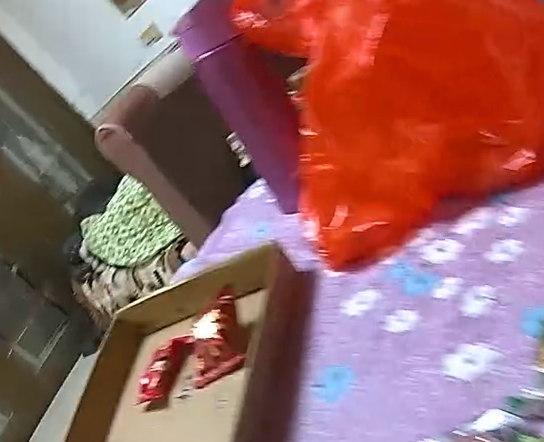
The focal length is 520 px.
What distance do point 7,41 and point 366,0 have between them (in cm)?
357.0

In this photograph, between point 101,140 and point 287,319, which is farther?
point 101,140

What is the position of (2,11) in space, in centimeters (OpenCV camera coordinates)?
(-179.5, -154.0, 293.4)

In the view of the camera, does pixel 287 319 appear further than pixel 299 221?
No

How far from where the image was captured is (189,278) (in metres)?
0.459

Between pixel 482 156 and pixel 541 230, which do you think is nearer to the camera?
pixel 541 230

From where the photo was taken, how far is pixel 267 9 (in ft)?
1.313

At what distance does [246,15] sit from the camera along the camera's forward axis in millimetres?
413

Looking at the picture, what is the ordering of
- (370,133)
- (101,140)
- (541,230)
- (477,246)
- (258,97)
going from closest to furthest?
(541,230)
(477,246)
(370,133)
(258,97)
(101,140)

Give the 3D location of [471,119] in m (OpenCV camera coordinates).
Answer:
(0.126, -0.073, 0.318)

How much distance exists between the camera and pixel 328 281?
1.279 feet

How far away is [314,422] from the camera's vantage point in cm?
28.8

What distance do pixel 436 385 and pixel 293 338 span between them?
0.434ft

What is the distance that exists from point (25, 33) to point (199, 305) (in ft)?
10.888

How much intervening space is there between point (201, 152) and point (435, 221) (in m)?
1.244

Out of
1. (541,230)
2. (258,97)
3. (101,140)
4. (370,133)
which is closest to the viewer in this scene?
(541,230)

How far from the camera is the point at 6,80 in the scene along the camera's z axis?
308.2 cm

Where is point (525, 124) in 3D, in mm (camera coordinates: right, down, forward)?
(159, -72, 305)

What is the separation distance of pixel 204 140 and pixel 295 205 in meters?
1.093

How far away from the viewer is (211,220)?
1.573 m

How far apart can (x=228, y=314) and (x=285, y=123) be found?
0.615ft

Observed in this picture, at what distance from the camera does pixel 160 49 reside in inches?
105.29

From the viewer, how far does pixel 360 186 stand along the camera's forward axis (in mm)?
360
